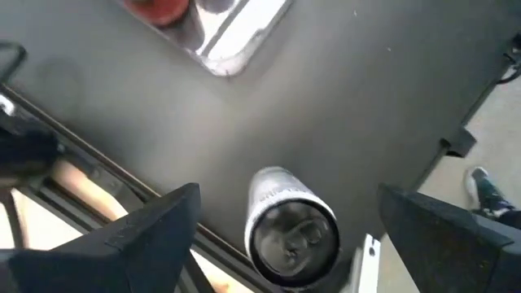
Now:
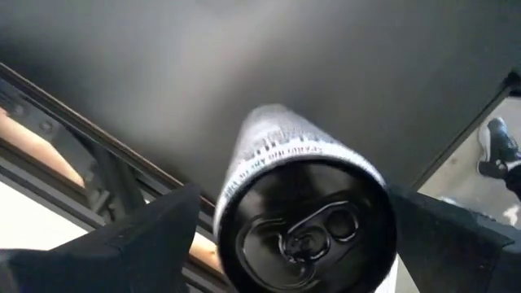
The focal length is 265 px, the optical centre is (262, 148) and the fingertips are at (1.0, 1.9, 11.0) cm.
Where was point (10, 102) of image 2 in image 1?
[90, 168]
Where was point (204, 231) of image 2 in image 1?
[222, 267]
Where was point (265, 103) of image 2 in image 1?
[267, 166]
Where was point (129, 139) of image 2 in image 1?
[166, 193]
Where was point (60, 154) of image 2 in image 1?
[122, 205]
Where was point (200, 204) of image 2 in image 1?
[221, 244]
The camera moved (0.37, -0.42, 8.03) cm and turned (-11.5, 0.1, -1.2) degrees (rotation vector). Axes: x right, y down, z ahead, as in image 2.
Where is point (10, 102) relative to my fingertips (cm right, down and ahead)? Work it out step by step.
In image 1: (90, 168)
Lens distortion: small
Corrected for the turn = (90, 168) rotated by (11.5, -0.1, 1.2) degrees = (88, 111)
Shift in x = 88 − 10 = 78 px
Pixels from centre = 88 − 262 = -174 px
Depth = (focal length × move right − pixels from centre × move ahead) ÷ shift = (265 × 0.37 − (-174) × 8.03) ÷ 78 = (98.05 − (-1397.22)) ÷ 78 = 1495.27 ÷ 78 = 19.2 cm
Right of the camera ≈ -18.5 cm
Down from the camera ≈ -3.4 cm
Offset = (right, down, depth) − fingertips = (-18.5, -3.4, 19.2) − (1.0, 1.9, 11.0) = (-19.5, -5.3, 8.2) cm
Between the fingers? no
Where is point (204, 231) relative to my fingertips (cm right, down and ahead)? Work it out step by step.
In image 1: (222, 267)
Lens distortion: small
Corrected for the turn = (222, 267) rotated by (11.5, -0.1, 1.2) degrees = (222, 207)
Shift in y = 207 − 231 = -24 px
Pixels from centre = 207 − 148 = 59 px
Depth = (focal length × move down − pixels from centre × move ahead) ÷ shift = (265 × (-0.42) − 59 × 8.03) ÷ (-24) = (-111.3 − 473.77) ÷ (-24) = -585.07 ÷ (-24) = 24.4 cm
Right of the camera = (x − centre x) × depth ÷ focal length = (204 − 262) × 24.4 ÷ 265 = -5.3 cm
Down from the camera = (y − centre y) × depth ÷ focal length = (231 − 148) × 24.4 ÷ 265 = 7.6 cm
Offset = (right, down, depth) − fingertips = (-5.3, 7.6, 24.4) − (1.0, 1.9, 11.0) = (-6.3, 5.7, 13.4) cm
Between the fingers? no
